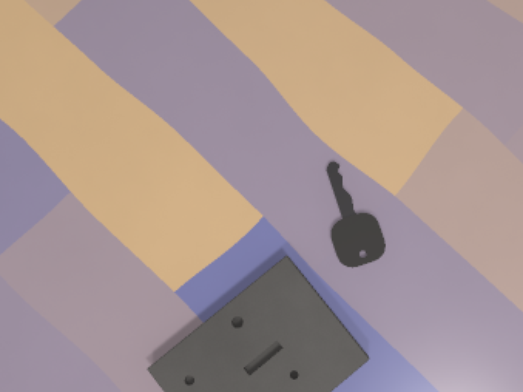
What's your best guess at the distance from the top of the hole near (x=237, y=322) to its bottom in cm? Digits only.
0.5
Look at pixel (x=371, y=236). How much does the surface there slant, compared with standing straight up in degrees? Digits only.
90
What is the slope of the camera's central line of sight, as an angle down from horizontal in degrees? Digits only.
81
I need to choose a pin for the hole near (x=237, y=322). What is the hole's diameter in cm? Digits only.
0.6
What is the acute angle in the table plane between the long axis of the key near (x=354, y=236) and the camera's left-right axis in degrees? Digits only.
72
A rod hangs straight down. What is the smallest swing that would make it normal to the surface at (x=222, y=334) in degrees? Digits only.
0
